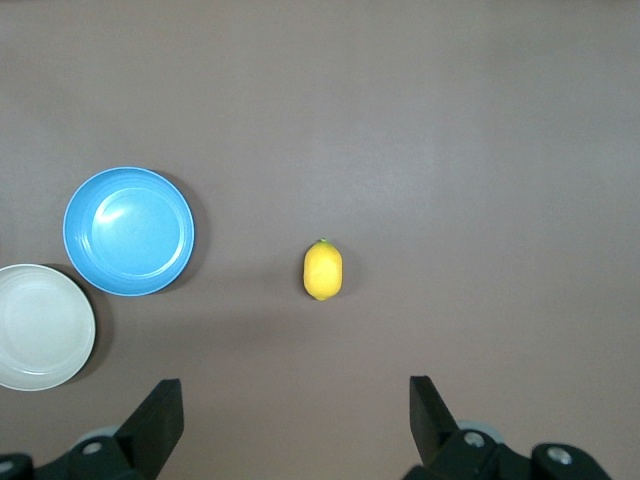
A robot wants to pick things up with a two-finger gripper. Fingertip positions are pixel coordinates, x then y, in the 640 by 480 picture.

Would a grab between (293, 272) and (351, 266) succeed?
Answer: Yes

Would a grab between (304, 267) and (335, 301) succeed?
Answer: No

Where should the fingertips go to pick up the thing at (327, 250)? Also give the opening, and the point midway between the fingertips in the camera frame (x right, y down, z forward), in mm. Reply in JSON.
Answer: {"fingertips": [[297, 270], [347, 270]], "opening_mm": 76, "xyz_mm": [0, 44, 595]}

